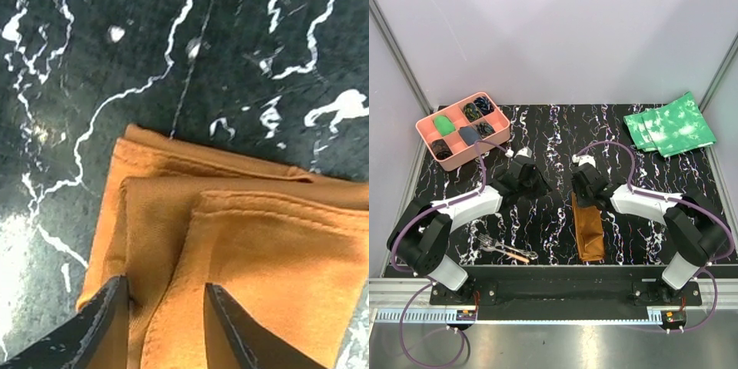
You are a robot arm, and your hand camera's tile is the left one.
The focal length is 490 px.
**Question:** Length of the straight line joining the spot at column 330, row 202 and the case at column 263, row 252?
**Answer:** Approximately 0.027 m.

**Question:** Looking at this photo, what's the depth of the case at column 263, row 252?
**Answer:** Approximately 0.162 m.

**Question:** In three-dimensional space, how far apart are the spot at column 358, row 6 and the spot at column 64, row 23?
**Answer:** Approximately 0.099 m.

